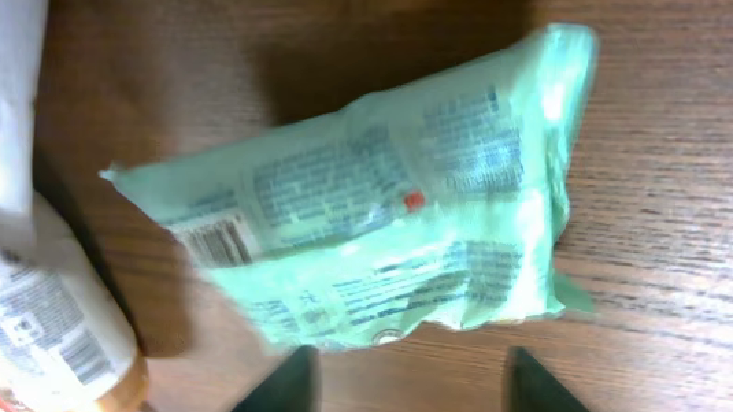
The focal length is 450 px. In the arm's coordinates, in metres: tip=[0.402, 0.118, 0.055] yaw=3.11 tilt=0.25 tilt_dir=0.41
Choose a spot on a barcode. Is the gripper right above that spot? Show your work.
Barcode: at (85, 357)
Spot straight below the gripper: (452, 217)
Gap right in the image ~ -0.141 m
Gap up in the image ~ -0.066 m
Image right, in the arm's axes = (cos(yaw), sin(yaw)) = (cos(3.11), sin(3.11)) = (-1.000, 0.032)
Image up, in the arm's axes = (-sin(yaw), cos(yaw)) = (-0.032, -1.000)
Move = gap right * image right + gap up * image up = -0.141 * (-1.000, 0.032) + (-0.066) * (-0.032, -1.000) = (0.143, 0.061) m
Target = tip + move = (0.402, 0.118) + (0.143, 0.061) = (0.545, 0.179) m
Length of the move = sqrt(0.143**2 + 0.061**2) = 0.155 m
Lined up (within 0.02 m)? 0.155 >= 0.02, so no
